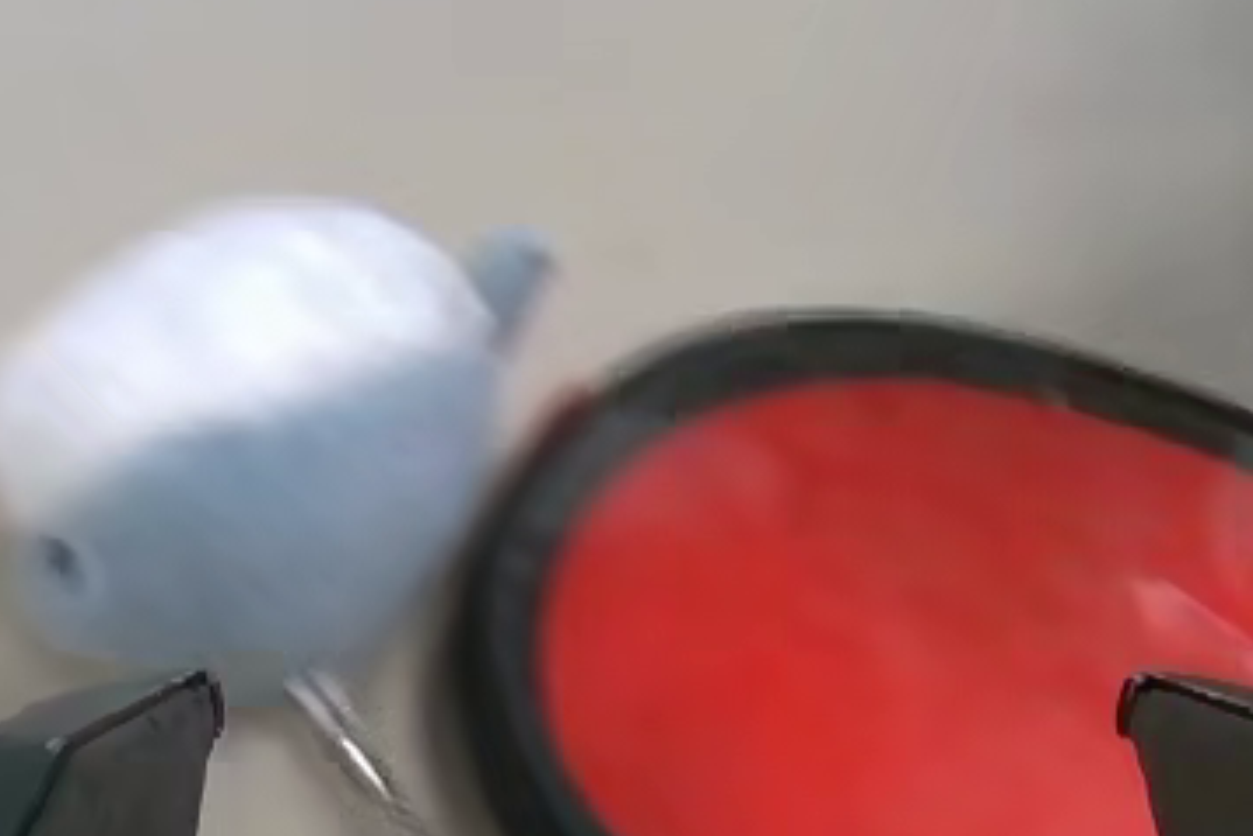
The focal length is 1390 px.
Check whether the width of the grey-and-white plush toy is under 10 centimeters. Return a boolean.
true

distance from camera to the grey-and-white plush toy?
I'd say 19.1 centimeters.

